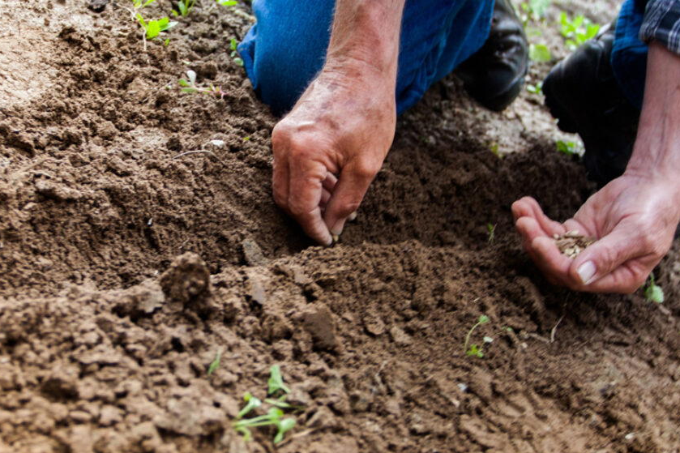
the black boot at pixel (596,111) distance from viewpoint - 80.8 cm
